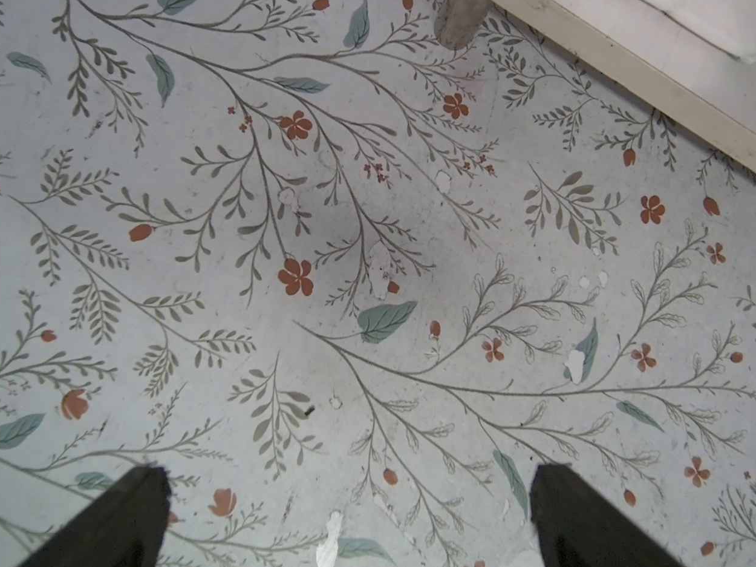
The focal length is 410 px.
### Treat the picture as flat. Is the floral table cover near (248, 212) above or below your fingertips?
above

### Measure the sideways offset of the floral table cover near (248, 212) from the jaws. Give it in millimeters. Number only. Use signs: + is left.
57

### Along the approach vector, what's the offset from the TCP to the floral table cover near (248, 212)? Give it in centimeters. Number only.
13.3

